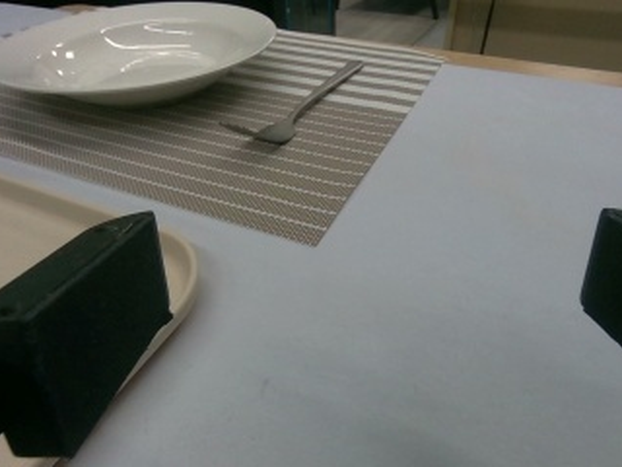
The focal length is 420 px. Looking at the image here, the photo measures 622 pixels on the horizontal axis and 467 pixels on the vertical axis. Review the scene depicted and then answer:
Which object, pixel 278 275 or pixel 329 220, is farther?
pixel 329 220

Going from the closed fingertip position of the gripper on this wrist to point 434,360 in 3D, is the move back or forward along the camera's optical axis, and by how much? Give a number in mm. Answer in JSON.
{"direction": "forward", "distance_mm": 38}

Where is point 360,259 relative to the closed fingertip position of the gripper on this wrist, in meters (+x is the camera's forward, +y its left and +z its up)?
(0.080, -0.005, -0.005)

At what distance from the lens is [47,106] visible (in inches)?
13.14

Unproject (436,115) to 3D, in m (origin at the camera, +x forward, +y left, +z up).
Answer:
(0.296, -0.090, 0.084)

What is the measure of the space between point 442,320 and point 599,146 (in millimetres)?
182

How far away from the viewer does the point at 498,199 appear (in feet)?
0.71

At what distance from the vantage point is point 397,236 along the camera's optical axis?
201 mm

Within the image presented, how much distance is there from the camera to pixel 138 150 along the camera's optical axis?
276 mm

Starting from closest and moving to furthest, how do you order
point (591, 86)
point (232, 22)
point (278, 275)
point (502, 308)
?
point (502, 308) < point (278, 275) < point (591, 86) < point (232, 22)

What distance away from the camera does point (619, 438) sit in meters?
0.12

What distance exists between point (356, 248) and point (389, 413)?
0.08 metres

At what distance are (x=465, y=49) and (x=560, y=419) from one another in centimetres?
143.6

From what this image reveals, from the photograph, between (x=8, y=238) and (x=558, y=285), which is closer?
(x=558, y=285)

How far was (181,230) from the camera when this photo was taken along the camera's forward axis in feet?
0.70

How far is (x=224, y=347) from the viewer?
0.530 feet

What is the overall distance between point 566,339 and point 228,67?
0.25 metres

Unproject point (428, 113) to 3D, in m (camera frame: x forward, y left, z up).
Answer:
(0.298, -0.085, 0.086)

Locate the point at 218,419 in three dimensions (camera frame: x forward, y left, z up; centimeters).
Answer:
(14.1, 3.0, -6.1)

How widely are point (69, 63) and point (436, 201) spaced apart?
32.3 cm

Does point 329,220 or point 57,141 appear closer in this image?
point 329,220

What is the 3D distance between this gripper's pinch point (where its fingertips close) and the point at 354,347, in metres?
0.06

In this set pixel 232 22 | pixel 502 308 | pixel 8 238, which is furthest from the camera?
pixel 232 22

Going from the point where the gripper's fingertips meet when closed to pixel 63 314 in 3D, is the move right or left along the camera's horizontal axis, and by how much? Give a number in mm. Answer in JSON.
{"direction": "left", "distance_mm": 52}

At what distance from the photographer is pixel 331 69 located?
0.37 meters

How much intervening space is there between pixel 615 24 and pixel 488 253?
1.38m

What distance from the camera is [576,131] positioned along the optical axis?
0.27m
